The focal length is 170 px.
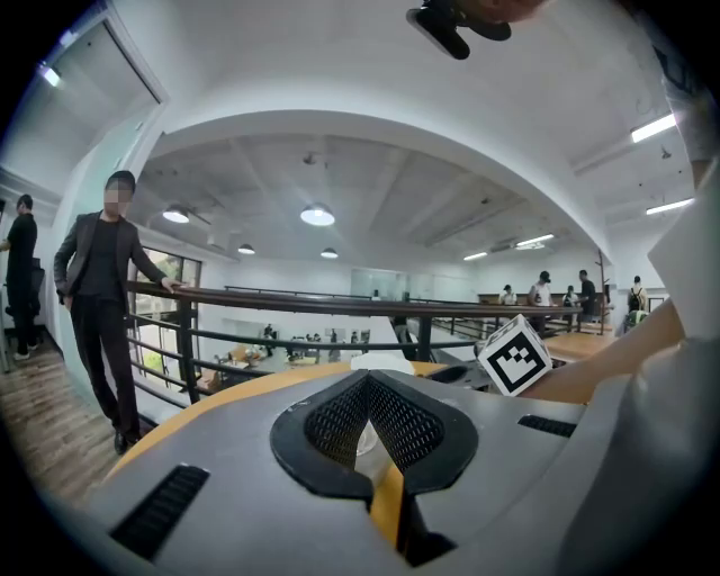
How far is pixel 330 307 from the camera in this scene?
76.3 centimetres

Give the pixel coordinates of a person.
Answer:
[102, 291]

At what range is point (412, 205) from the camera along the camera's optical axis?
4014 millimetres

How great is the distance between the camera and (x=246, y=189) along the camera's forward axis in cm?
315.2

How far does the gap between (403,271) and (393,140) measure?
16.529 ft

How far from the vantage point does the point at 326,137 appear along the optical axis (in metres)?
2.166

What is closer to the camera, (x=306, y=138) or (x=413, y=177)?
(x=306, y=138)

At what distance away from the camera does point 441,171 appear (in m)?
2.725

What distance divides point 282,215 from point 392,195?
3.115m

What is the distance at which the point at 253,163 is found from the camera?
2.469 m

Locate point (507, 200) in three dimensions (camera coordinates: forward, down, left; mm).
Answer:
(2985, -2018, -3301)

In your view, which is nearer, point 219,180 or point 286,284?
point 219,180

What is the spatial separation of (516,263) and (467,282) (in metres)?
1.977

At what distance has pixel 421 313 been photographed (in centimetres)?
84.0

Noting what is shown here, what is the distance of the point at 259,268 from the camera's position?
5255 millimetres

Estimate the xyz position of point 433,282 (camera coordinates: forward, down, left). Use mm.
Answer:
(6010, -188, -2535)

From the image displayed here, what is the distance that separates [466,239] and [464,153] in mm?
5134

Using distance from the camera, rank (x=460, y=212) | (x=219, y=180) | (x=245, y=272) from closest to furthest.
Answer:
(x=219, y=180)
(x=460, y=212)
(x=245, y=272)
